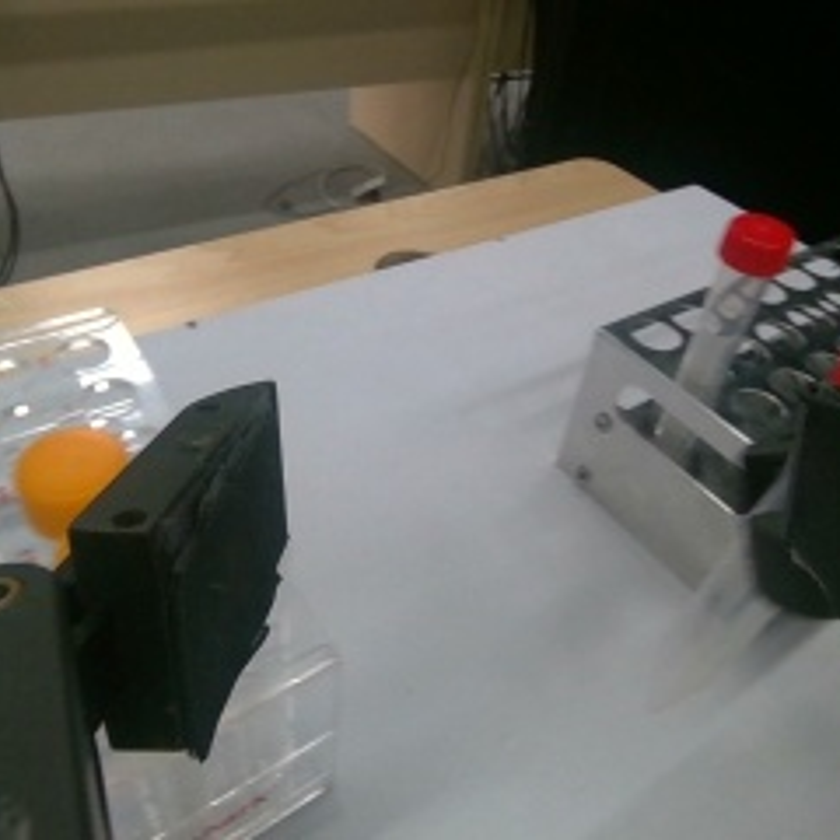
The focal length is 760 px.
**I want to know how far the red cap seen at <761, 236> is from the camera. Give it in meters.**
approximately 0.229 m

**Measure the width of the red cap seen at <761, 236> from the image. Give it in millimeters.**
approximately 19 mm

